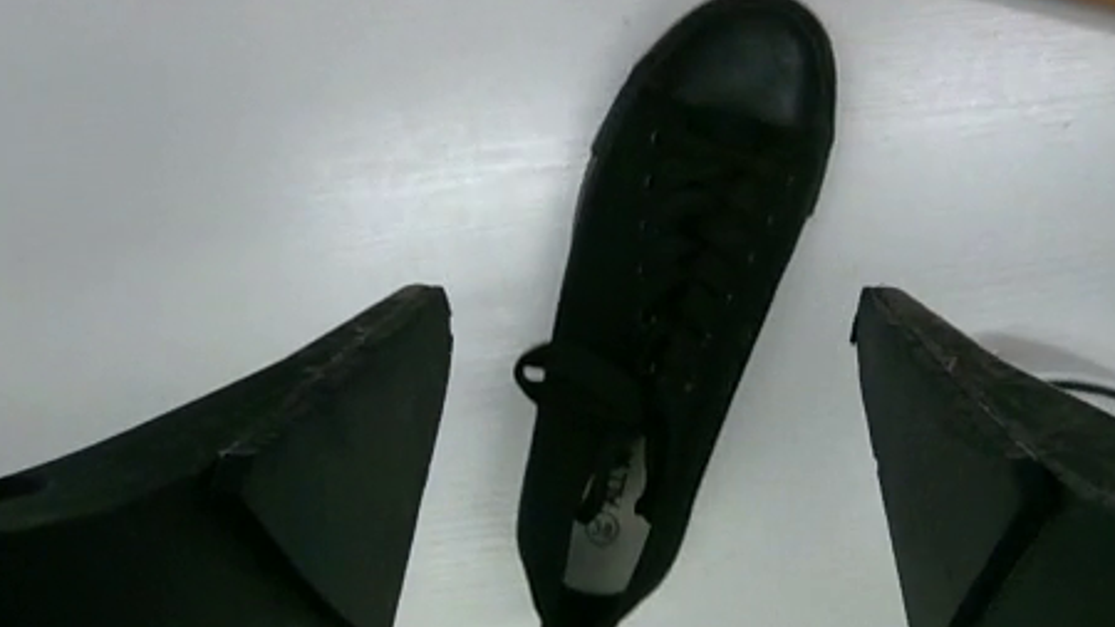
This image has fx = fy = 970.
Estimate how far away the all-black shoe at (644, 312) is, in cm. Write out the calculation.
True size ~ 7.4 cm
Edges: (567, 282), (749, 353)
Size in the image = sqrt((749 - 567)**2 + (353 - 282)**2) = 195 px
Distance from the camera = focal length * true size / size in the image = 970 * 7.4 / 195 = 36.8 cm
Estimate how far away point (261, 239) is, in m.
0.398
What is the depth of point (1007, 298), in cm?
40.8
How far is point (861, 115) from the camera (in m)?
0.407
